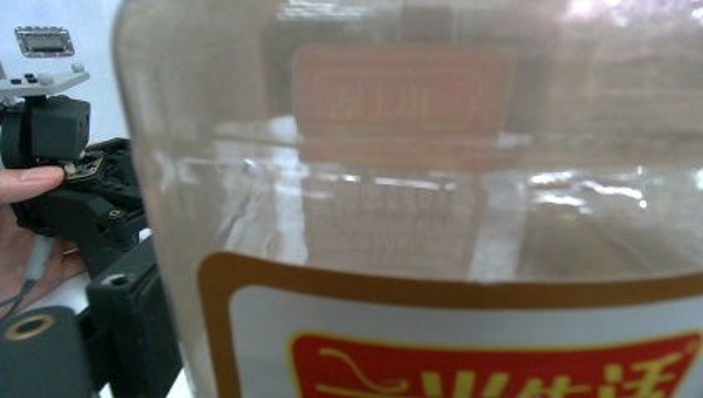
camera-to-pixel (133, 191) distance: 20.7 cm
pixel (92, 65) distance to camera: 147.3 cm
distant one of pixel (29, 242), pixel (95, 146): pixel (95, 146)
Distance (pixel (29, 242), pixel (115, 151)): 8.3 cm
